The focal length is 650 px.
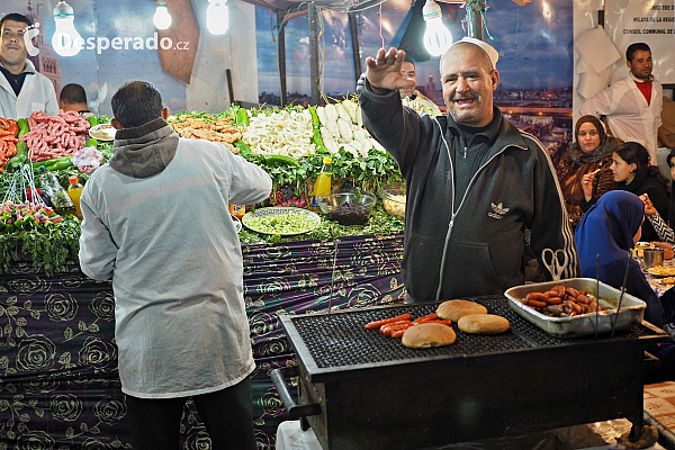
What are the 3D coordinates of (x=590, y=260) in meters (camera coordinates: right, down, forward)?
(1.40, 0.20, 3.62)

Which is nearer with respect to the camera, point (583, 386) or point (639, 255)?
point (583, 386)

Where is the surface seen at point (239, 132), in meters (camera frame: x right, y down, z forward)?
(-0.78, -0.74, 5.18)

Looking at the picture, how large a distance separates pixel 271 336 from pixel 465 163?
6.22 ft

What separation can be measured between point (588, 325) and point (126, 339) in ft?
6.19

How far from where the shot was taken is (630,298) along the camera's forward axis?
1.93 m

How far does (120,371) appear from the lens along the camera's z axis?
2.84 m

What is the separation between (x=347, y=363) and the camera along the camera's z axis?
171 cm

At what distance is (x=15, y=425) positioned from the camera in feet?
12.7

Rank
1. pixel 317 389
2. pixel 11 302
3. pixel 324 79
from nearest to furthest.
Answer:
pixel 317 389 → pixel 11 302 → pixel 324 79

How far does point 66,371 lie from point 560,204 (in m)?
2.93

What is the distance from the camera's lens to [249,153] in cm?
483

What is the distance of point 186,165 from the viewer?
2.71 meters

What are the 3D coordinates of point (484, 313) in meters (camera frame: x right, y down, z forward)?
(0.46, 0.28, 2.04)

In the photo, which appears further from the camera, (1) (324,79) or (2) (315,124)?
(1) (324,79)

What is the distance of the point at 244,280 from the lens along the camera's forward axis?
13.3 ft

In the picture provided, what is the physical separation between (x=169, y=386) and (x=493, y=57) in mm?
1917

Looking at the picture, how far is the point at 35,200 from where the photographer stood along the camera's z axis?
14.1ft

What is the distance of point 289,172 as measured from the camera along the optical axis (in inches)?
182

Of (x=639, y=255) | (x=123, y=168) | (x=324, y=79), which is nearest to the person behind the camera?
(x=123, y=168)

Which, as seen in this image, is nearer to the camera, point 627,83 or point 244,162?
point 244,162

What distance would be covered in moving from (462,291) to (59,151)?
3.52 m

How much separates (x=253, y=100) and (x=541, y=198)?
15.9 feet
